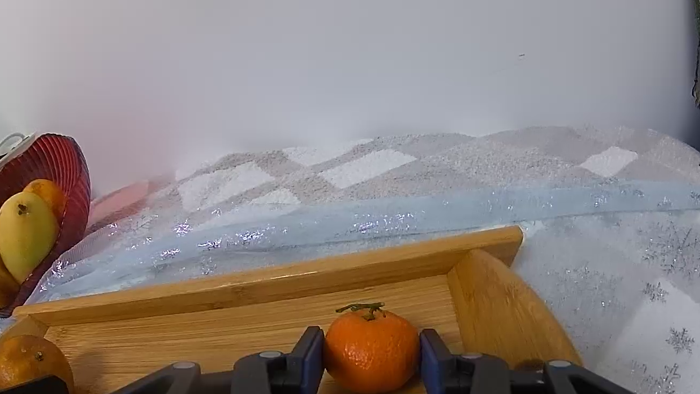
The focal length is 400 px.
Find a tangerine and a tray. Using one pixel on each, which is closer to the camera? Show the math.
Tangerine: pixel (372, 346), depth ~ 12.8 cm
Tray: pixel (455, 286), depth ~ 19.4 cm
Comparison: 12.8 < 19.4
Answer: tangerine
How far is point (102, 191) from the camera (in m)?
0.530
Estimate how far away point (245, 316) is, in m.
0.207
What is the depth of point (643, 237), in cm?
21.6
